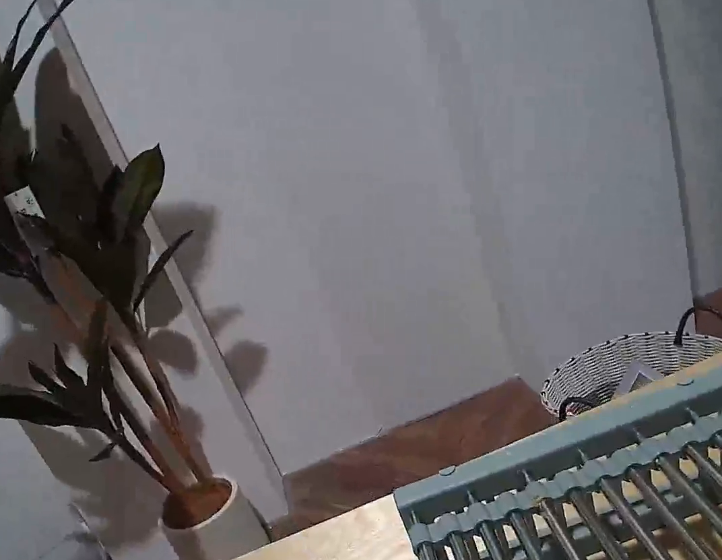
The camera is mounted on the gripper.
Compute the depth of pixel column 138, row 51 in camera coordinates. Tell me briefly.
The camera is 1.57 m from pixel column 138, row 51.
Is pixel column 11, row 27 nearer to the camera than pixel column 272, row 116, or the other way round? Tell me briefly.
Closer: pixel column 11, row 27
At what distance from the camera does pixel column 542, row 361 appear? Tell me briefly.
Looks like 1.81 m.
